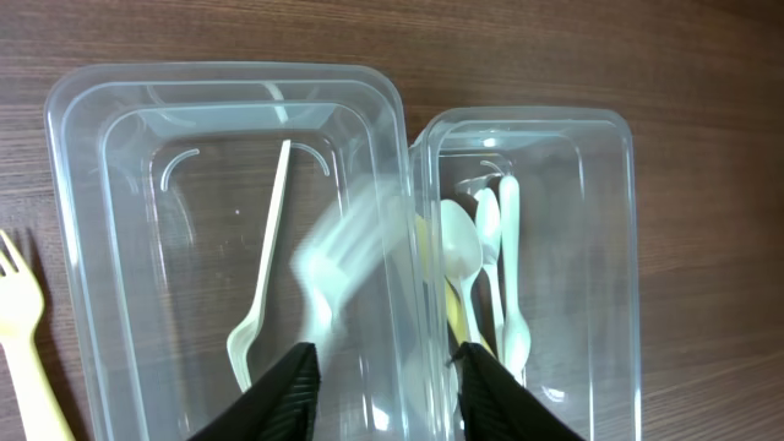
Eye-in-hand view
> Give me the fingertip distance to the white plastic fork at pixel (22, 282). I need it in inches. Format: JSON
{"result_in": 9.0}
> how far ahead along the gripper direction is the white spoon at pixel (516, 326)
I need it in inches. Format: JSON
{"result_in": 6.9}
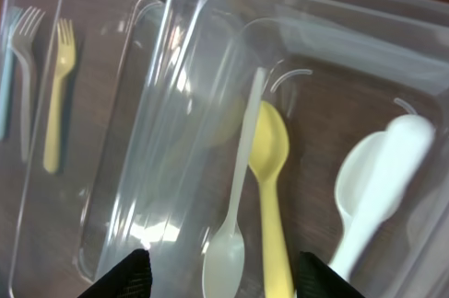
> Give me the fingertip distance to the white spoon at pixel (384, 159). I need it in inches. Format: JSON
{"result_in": 5.4}
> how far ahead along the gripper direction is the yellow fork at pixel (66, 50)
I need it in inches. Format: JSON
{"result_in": 9.7}
